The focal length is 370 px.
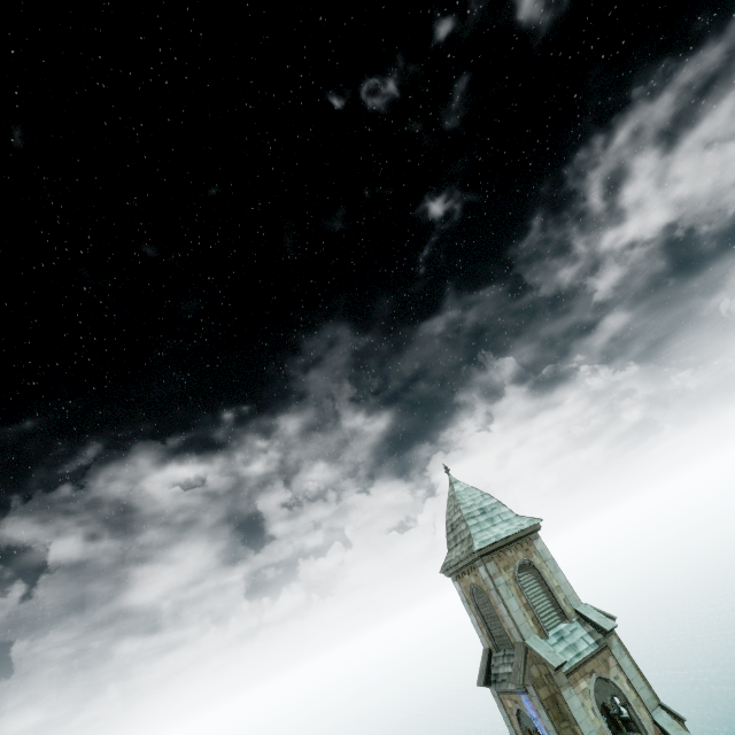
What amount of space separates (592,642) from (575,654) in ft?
4.35

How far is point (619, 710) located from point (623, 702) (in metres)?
4.68

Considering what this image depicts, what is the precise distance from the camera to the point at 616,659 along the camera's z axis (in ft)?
65.3

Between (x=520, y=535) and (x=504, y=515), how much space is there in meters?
1.76

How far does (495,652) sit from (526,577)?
204 inches

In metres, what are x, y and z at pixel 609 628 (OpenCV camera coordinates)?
(13.31, 14.39, 20.23)

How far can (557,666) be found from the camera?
18484mm

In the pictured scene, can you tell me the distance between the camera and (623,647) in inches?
831

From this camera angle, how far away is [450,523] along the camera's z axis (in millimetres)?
26781

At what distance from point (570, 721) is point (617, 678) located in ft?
11.8

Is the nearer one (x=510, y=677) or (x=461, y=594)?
(x=510, y=677)

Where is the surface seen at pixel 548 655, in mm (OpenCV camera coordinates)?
(9428, 14996, 19156)

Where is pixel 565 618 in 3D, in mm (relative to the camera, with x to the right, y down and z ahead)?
(11607, 14702, 21531)

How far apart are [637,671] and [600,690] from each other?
348 centimetres

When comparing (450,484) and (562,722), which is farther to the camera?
(450,484)

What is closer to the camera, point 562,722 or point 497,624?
point 562,722

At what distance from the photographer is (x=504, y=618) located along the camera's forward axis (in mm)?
21438

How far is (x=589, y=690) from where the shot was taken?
18719 millimetres

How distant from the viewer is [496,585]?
21.8 metres

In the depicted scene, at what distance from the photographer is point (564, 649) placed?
1986 centimetres

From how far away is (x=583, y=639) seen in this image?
2034cm
